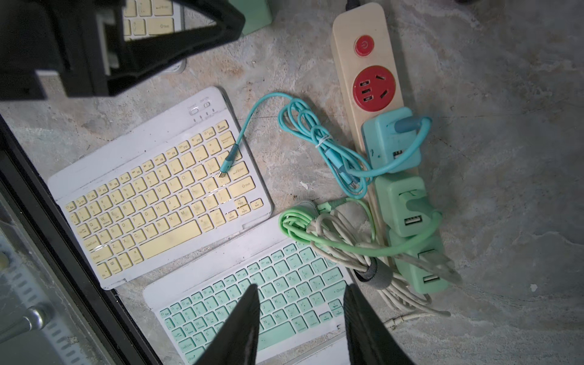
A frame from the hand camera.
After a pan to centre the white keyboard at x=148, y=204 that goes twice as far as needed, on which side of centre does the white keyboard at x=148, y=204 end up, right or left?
right
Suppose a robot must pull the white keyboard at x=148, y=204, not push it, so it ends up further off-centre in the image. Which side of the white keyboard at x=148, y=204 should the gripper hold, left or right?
left
